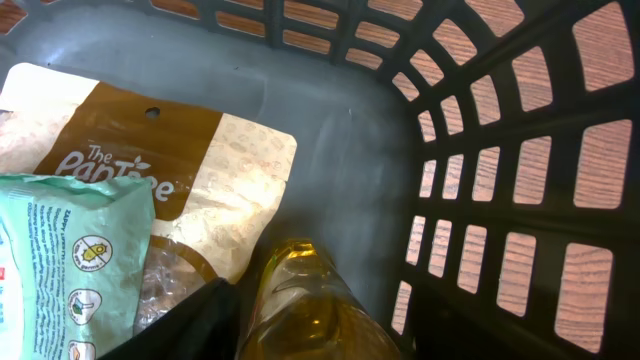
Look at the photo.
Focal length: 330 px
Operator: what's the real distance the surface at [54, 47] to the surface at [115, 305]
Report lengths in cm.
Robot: roughly 14.5 cm
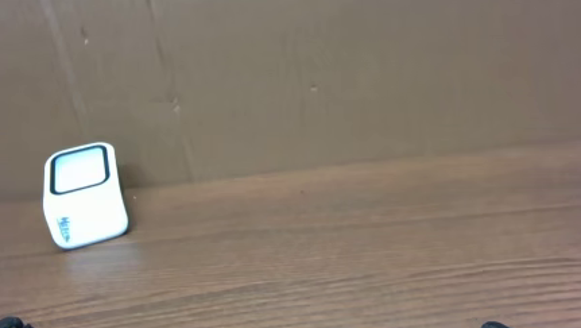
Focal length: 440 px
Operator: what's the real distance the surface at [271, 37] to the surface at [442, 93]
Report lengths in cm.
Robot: roughly 24.0 cm
